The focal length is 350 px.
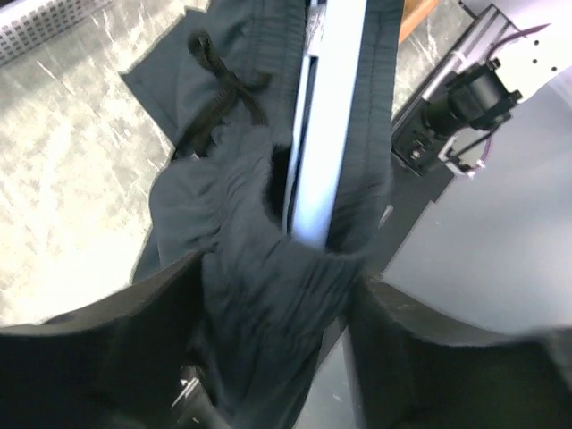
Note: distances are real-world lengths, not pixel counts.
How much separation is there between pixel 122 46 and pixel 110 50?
1.7 cm

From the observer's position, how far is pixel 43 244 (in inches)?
15.89

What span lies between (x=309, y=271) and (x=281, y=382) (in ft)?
0.145

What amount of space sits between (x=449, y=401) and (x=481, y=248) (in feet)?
1.921

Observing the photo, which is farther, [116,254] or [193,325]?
[116,254]

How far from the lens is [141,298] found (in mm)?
90

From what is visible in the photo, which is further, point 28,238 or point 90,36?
point 90,36

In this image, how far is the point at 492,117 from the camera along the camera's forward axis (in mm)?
446

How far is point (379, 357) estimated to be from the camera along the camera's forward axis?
0.080 meters

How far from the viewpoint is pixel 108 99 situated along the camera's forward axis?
448mm

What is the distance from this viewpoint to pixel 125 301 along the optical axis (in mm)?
88

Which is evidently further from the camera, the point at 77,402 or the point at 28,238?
the point at 28,238

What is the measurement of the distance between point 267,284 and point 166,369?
1.46 inches

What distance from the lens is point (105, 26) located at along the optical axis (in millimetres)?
462

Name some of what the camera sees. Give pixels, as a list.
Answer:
- hanger [330, 107]
- bow-tied drawcord [223, 85]

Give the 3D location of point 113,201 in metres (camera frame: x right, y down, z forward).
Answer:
(-0.212, -0.019, 0.431)

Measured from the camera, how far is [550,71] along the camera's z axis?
0.391m

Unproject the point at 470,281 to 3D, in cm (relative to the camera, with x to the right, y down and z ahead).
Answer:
(29.2, 10.2, 54.5)
